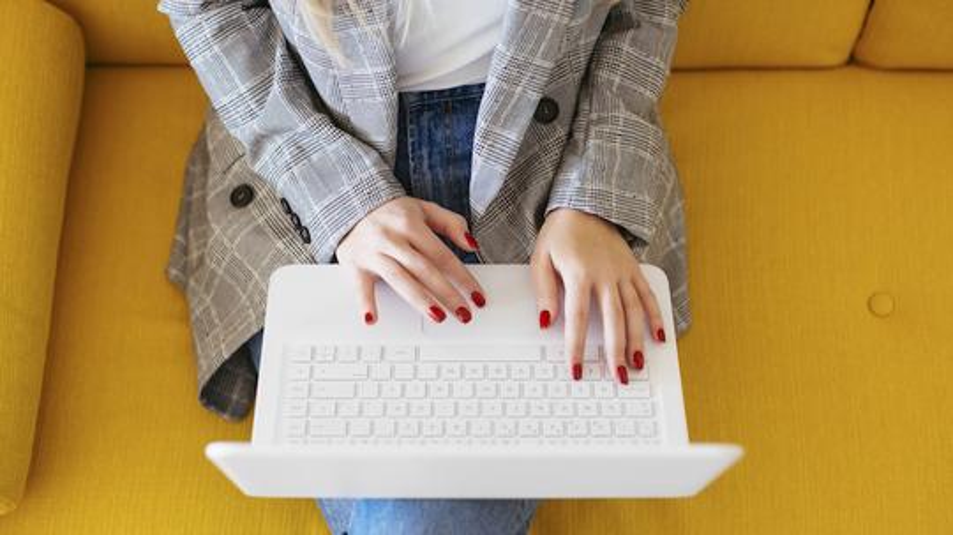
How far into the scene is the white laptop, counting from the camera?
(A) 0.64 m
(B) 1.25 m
(B)
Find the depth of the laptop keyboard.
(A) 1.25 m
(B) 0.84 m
(A)
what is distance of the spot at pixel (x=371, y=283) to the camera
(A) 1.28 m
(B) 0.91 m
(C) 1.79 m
(A)
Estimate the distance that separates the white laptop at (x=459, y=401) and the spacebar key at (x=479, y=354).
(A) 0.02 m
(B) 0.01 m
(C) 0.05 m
(C)
